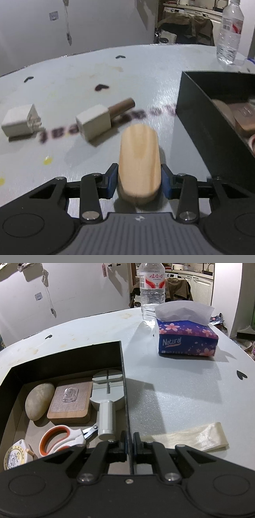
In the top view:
> Camera-to-black box near column 215, row 136 range, in centimetres?
15.2 centimetres
> Camera-to-brown cylinder near column 122, row 107 range, in centimetres?
21.6 centimetres
> Let me know whether the rounded wooden block near column 139, row 160 exceeds 8 centimetres in width. Answer yes or no.
No
